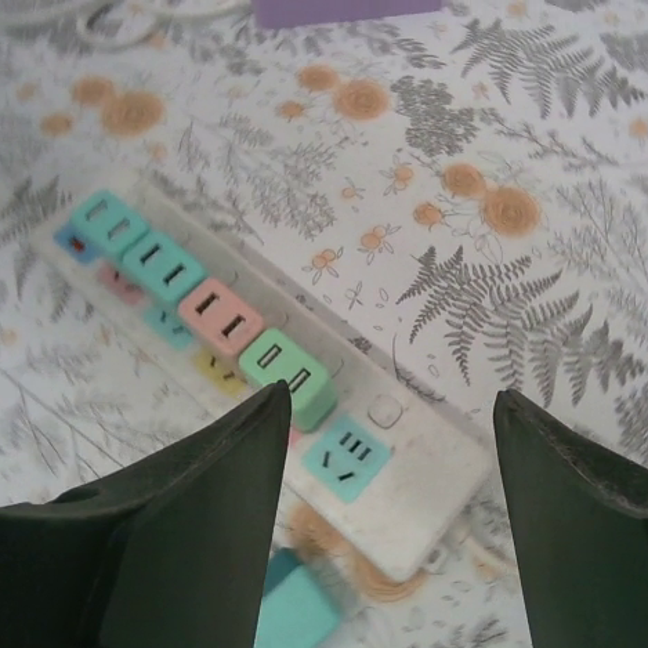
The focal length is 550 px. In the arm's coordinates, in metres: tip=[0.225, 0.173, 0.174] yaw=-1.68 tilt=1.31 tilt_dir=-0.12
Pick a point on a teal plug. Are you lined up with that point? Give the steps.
Teal plug: at (299, 618)
Spot straight below the gripper: (384, 484)
Offset right in the image ≈ -0.039 m
Offset up in the image ≈ -0.060 m
Image right, in the arm's axes = (cos(yaw), sin(yaw)) = (cos(-1.68), sin(-1.68)) = (-0.109, -0.994)
Image up, in the arm's axes = (-sin(yaw), cos(yaw)) = (0.994, -0.109)
Move = offset right × image right + offset up × image up = -0.039 × (-0.109, -0.994) + (-0.060) × (0.994, -0.109) = (-0.055, 0.045) m
New position = tip + move = (0.225, 0.173) + (-0.055, 0.045) = (0.170, 0.218) m
Length of the move = √((-0.055)² + 0.045²) = 0.071 m
Lined up (within 0.02 m)? 0.071 ≥ 0.02, so no
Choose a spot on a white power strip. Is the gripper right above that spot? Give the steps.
White power strip: at (437, 466)
Spot straight below the gripper: (384, 484)
Offset right in the image ≈ 0.026 m
Offset up in the image ≈ 0.010 m
Image right, in the arm's axes = (cos(yaw), sin(yaw)) = (cos(-1.68), sin(-1.68)) = (-0.109, -0.994)
Image up, in the arm's axes = (-sin(yaw), cos(yaw)) = (0.994, -0.109)
Move = offset right × image right + offset up × image up = 0.026 × (-0.109, -0.994) + 0.010 × (0.994, -0.109) = (0.007, -0.027) m
New position = tip + move = (0.225, 0.173) + (0.007, -0.027) = (0.232, 0.146) m
Length of the move = √(0.007² + (-0.027)²) = 0.028 m
Lined up (within 0.02 m)? 0.028 ≥ 0.02, so no
